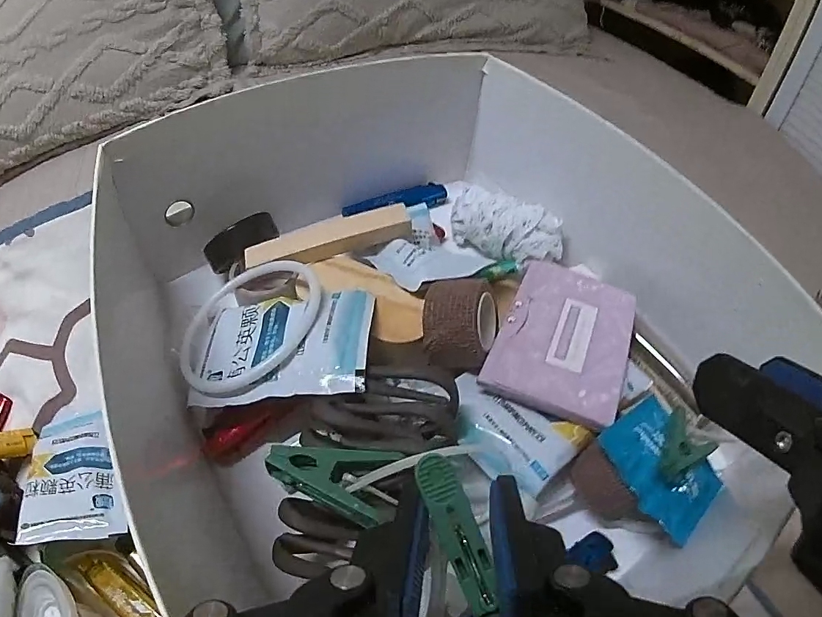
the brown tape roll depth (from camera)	20.0 cm
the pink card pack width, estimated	6.6 cm
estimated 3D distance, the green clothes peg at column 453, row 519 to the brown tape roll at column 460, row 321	10.8 cm
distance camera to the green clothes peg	11.1 cm
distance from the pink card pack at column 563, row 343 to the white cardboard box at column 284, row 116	20.7 cm
